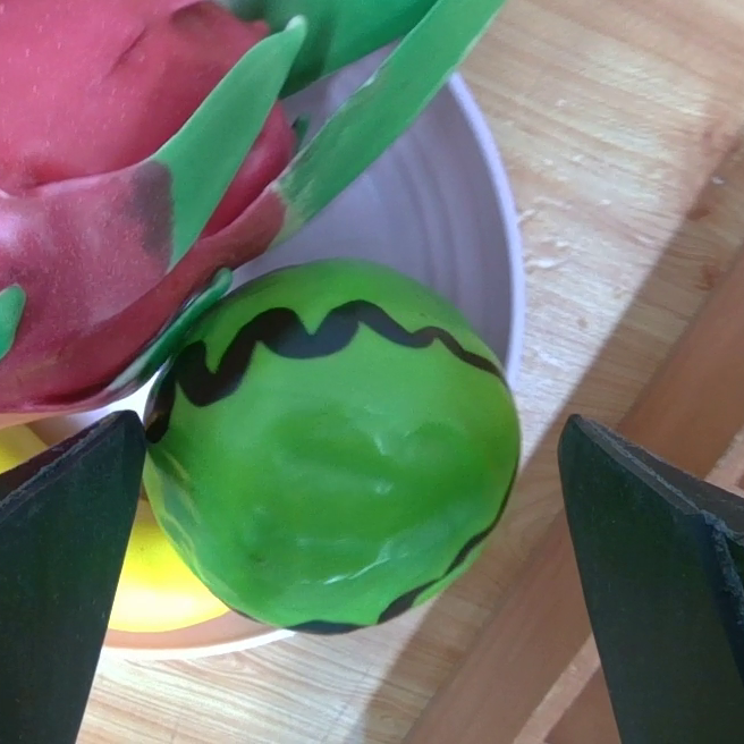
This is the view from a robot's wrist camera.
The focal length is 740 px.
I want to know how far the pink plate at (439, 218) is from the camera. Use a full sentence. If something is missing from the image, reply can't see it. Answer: The photo places the pink plate at (439, 218) at a depth of 7.4 in.
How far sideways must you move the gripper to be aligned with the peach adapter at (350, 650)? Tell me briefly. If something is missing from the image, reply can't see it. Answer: can't see it
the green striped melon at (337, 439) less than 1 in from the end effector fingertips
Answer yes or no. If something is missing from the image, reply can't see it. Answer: Yes.
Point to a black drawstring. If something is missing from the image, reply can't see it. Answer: can't see it
